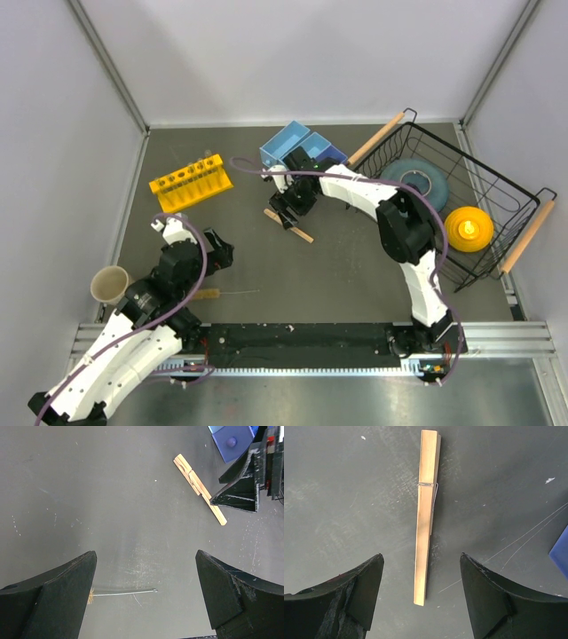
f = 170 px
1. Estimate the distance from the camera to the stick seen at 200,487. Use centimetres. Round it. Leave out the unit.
34
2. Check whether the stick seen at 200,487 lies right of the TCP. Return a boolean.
True
